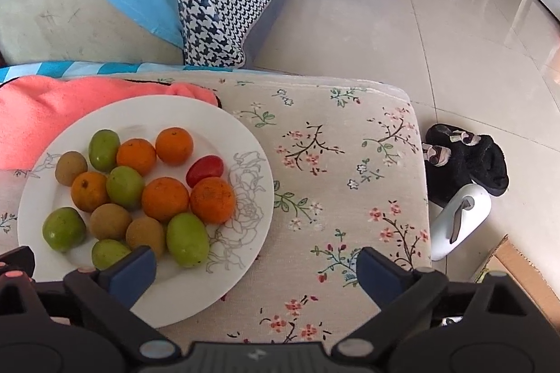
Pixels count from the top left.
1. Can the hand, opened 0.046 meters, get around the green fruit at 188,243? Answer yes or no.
yes
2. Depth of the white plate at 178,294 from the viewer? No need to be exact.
~20 centimeters
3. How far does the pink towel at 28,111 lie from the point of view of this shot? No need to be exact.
~28 centimeters
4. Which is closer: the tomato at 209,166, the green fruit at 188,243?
the green fruit
